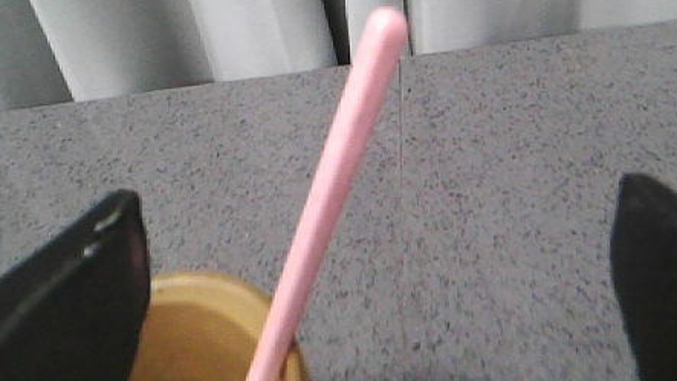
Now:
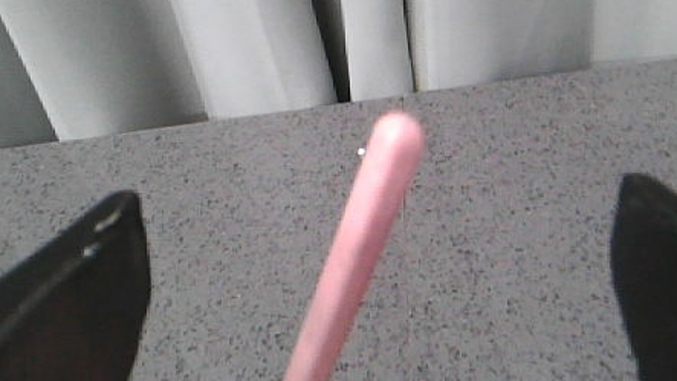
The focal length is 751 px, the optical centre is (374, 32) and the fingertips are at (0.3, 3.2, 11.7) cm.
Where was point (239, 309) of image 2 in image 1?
[247, 247]
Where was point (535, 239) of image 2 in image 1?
[520, 183]
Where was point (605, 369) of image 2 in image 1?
[581, 293]
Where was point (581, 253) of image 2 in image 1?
[562, 194]
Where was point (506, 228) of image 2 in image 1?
[494, 174]
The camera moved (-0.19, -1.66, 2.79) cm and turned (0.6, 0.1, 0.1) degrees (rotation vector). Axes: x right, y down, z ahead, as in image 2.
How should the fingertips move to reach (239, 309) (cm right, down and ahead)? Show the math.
Same point in image 1: (247, 247)
Lens distortion: small
With the camera's turn undone = (247, 247) rotated by (-0.6, -0.1, -0.1) degrees = (246, 256)
Parallax in y = 256 - 309 = -53 px
Pixels from centre = 256 - 32 = 224 px
Depth = (focal length * move down - pixels from centre * move ahead) / parallax = (751 * (-1.66) - 224 * 2.79) / (-53) = (-1246.66 - 624.96) / (-53) = -1871.62 / (-53) = 35.3 cm
Right of the camera = (x - centre x) * depth / focal length = (239 - 374) * 35.3 / 751 = -6.3 cm
Down from the camera = (y - centre y) * depth / focal length = (309 - 32) * 35.3 / 751 = 13.0 cm
Offset = (right, down, depth) - fingertips = (-6.3, 13.0, 35.3) - (0.3, 3.2, 11.7) = (-6.6, 9.8, 23.6) cm
Would the fingertips close on that exact spot? no
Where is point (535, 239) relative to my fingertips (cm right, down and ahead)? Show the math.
Same point in image 1: (520, 183)
Lens distortion: small
With the camera's turn undone = (520, 183) rotated by (-0.6, -0.1, -0.1) degrees = (519, 191)
Parallax in y = 191 - 239 = -48 px
Pixels from centre = 191 - 32 = 159 px
Depth = (focal length * move down - pixels from centre * move ahead) / parallax = (751 * (-1.66) - 159 * 2.79) / (-48) = (-1246.66 - 443.61) / (-48) = -1690.27 / (-48) = 35.2 cm
Right of the camera = (x - centre x) * depth / focal length = (535 - 374) * 35.2 / 751 = 7.5 cm
Down from the camera = (y - centre y) * depth / focal length = (239 - 32) * 35.2 / 751 = 9.7 cm
Offset = (right, down, depth) - fingertips = (7.5, 9.7, 35.2) - (0.3, 3.2, 11.7) = (7.2, 6.5, 23.5) cm
Would the fingertips close on that exact spot? no
